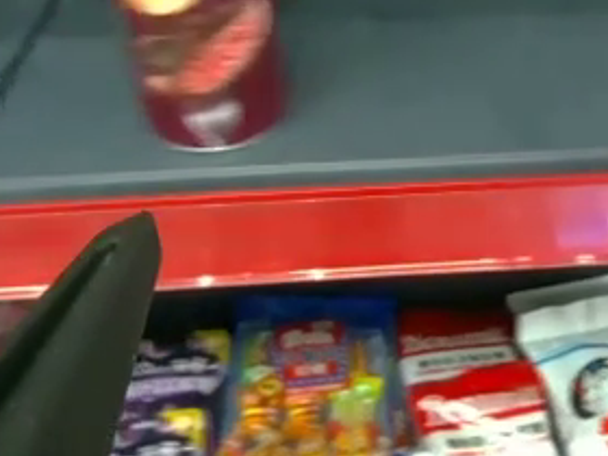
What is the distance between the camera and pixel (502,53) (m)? About 0.369 metres.
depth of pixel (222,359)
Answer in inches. About 28.3 inches.
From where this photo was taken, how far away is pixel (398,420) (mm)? About 649 millimetres.
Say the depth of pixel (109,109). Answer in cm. About 35.3 centimetres.
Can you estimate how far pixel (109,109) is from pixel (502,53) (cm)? About 19.9 centimetres.
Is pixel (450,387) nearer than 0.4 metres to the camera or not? No.
